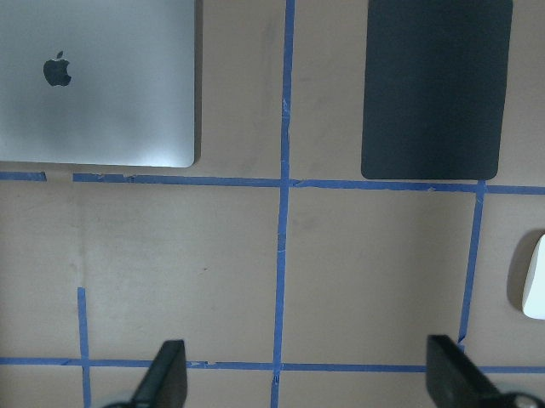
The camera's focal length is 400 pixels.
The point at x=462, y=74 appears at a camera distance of 45 centimetres.
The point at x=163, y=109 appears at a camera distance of 44 centimetres.
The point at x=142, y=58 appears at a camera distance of 43 centimetres.
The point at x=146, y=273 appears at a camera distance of 49 centimetres.
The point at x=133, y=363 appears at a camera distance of 51 centimetres.
